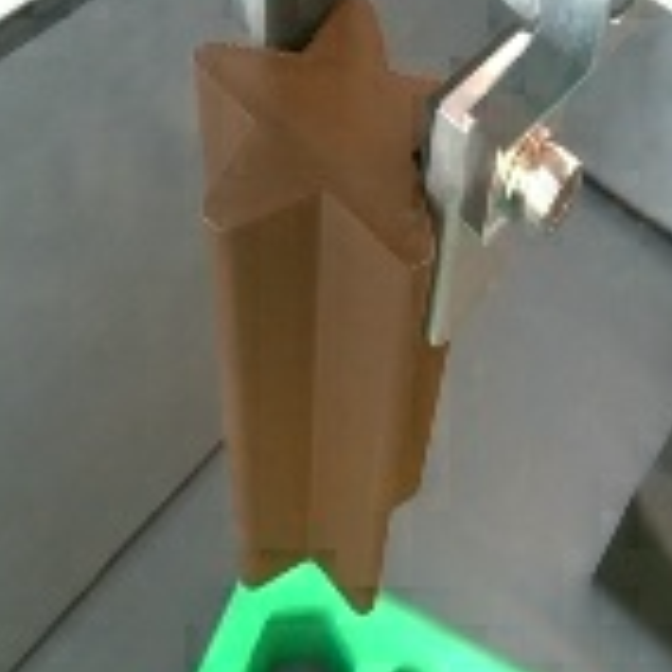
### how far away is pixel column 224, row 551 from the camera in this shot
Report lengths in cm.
About 43.8 centimeters.

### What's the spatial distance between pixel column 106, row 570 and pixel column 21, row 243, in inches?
Close to 5.9 inches.

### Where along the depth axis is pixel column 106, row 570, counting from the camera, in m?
The depth is 0.430 meters.

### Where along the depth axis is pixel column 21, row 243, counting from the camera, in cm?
I'd estimate 40.0 centimeters.

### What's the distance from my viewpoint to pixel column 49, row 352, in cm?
The camera is 40.8 centimeters from pixel column 49, row 352.

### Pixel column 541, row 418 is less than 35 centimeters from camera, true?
No

